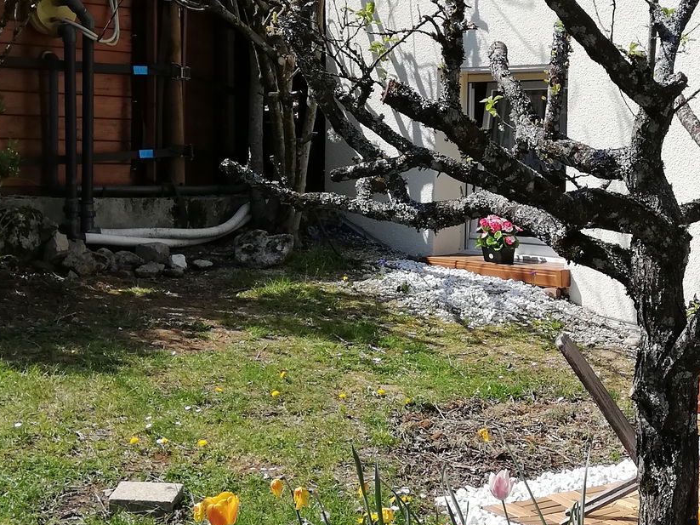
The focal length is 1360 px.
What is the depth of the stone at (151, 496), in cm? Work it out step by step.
Edge pixels: (109, 495), (184, 500)
Real size ≈ 25.4 cm
Size in the image = √((184 − 109)² + (500 − 495)²) = 75 px
Depth = focal length × real size / size in the image = 1360 × 25.4 / 75 = 460.6 cm
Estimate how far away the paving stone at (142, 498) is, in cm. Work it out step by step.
Edge pixels: (108, 495), (183, 500)
Real size ≈ 25.4 cm
Size in the image = √((183 − 108)² + (500 − 495)²) = 75 px
Depth = focal length × real size / size in the image = 1360 × 25.4 / 75 = 460.6 cm
